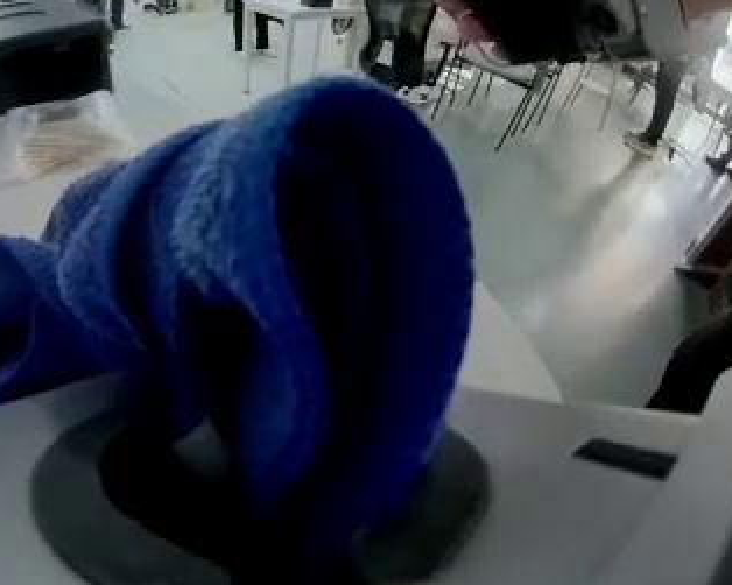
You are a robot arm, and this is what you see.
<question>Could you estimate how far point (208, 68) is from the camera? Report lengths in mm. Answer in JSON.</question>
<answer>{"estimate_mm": 2464}</answer>
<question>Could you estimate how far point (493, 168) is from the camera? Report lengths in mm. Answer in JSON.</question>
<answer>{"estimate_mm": 2038}</answer>
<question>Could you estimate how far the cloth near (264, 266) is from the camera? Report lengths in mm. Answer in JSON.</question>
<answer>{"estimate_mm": 54}</answer>
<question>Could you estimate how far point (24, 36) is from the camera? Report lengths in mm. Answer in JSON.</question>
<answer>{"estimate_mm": 122}</answer>
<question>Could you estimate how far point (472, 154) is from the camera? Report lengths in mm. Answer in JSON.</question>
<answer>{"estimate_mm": 2072}</answer>
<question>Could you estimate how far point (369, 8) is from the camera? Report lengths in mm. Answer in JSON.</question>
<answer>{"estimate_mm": 1798}</answer>
